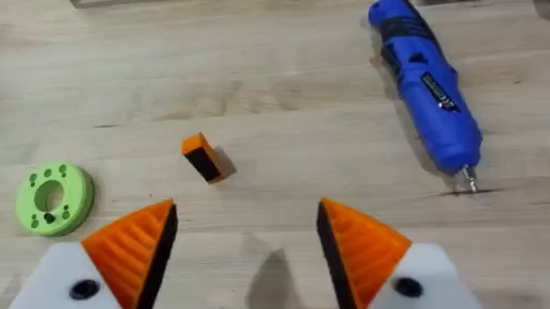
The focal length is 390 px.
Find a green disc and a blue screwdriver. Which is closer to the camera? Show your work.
Green disc: pixel (53, 197), depth ≈ 46.1 cm
Blue screwdriver: pixel (425, 85), depth ≈ 37.2 cm
Comparison: 37.2 < 46.1
Closer to the camera: blue screwdriver
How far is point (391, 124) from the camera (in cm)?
40.8
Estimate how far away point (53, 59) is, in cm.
53.2
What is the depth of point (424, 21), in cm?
40.7
